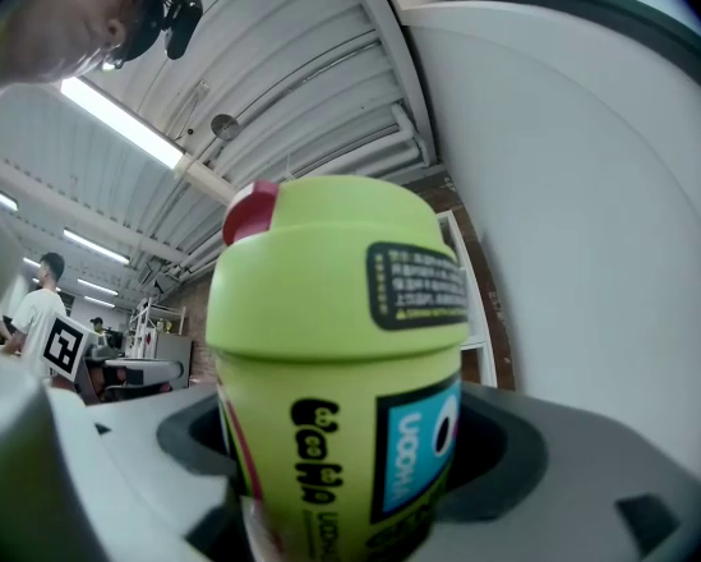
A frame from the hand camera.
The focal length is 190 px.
The camera's distance to the spot at pixel 437,138 is greater than its distance to the spot at pixel 505,265 by 0.5 metres.
The depth of the spot at pixel 206,312 exceeds that of the spot at pixel 474,130 by 1.6 metres.
Of the spot at pixel 314,153 and the spot at pixel 353,155, the one in front from the camera's view is the spot at pixel 353,155.
